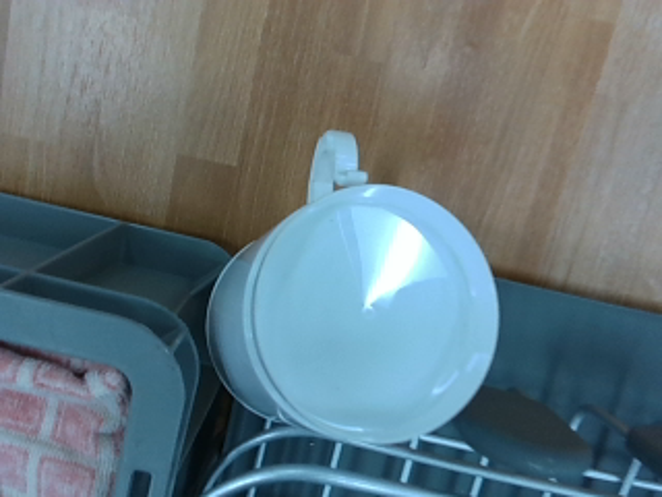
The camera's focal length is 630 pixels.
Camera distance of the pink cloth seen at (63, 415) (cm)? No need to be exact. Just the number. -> 21
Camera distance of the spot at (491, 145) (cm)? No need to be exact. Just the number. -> 28
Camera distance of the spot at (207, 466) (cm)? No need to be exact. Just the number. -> 28
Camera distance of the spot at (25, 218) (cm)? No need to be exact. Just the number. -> 28
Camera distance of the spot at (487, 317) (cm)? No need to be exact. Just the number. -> 17
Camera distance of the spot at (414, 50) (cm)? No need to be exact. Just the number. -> 28
